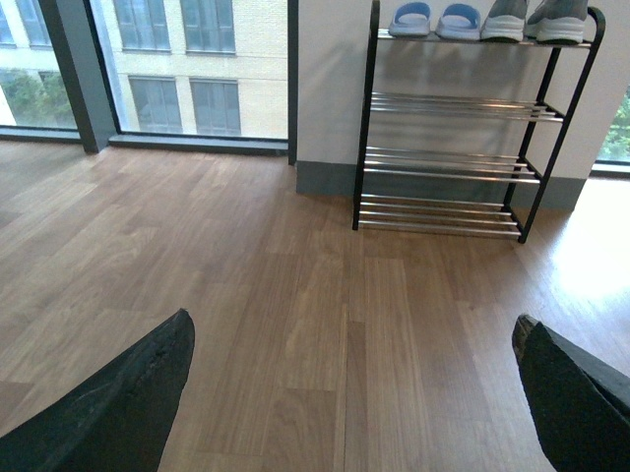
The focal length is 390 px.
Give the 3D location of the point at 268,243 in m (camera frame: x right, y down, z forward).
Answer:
(-0.128, 0.005, 1.089)

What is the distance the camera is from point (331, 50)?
3.618 ft

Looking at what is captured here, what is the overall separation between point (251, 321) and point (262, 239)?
1.078 ft

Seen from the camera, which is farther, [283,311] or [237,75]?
[237,75]

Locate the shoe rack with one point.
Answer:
(463,167)

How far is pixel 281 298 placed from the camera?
888mm

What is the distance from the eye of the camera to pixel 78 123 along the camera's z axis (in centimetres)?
161.0

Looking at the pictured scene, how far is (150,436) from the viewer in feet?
0.260

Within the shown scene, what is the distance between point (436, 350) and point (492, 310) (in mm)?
197

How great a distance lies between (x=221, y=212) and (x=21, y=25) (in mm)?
1211

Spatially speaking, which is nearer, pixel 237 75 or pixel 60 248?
pixel 60 248

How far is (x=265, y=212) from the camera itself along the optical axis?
124.5 cm

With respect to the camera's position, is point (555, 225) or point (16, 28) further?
point (16, 28)

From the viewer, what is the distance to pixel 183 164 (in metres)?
1.589

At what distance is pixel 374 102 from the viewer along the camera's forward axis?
3.754ft

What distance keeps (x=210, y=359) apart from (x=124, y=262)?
1.391ft

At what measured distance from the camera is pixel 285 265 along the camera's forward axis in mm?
998

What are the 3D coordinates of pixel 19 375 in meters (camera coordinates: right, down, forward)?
(-0.531, 0.241, 0.700)
